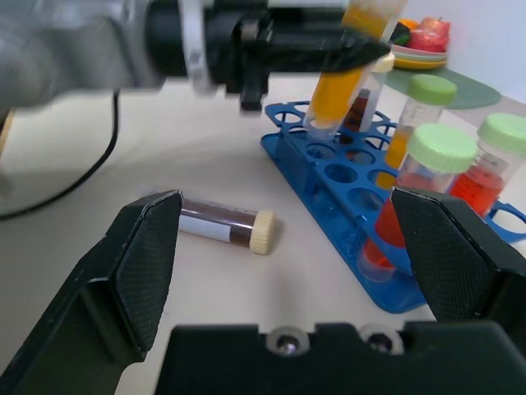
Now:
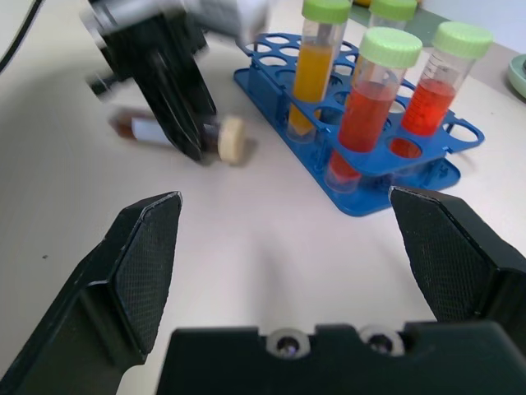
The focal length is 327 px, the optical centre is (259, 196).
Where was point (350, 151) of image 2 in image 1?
[389, 244]
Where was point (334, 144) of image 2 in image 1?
[370, 233]
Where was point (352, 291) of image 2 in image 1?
out of view
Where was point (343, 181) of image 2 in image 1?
[376, 269]
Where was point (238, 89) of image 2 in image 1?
[265, 155]
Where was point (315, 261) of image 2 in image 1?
hidden
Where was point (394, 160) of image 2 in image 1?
hidden
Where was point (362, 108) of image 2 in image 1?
hidden
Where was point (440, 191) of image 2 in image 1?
hidden
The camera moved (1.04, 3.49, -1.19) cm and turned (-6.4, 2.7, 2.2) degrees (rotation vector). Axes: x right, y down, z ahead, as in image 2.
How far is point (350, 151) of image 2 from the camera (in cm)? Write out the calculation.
Match in image 1: (389, 244)
Lens distortion: small
Corrected for the turn = (389, 244) rotated by (6.4, -2.7, -2.2) degrees = (371, 202)
Shift in y = 202 - 151 = 51 px
Pixels from centre = 202 - 196 = 6 px
Depth = (focal length * move down - pixels from centre * move ahead) / shift = (327 * 3.49 - 6 * (-1.19)) / 51 = (1141.23 - (-7.14)) / 51 = 1148.37 / 51 = 22.5 cm
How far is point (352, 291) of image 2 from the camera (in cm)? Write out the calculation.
Match in image 1: out of view, so can't triangulate
Depth ≈ 19.4 cm
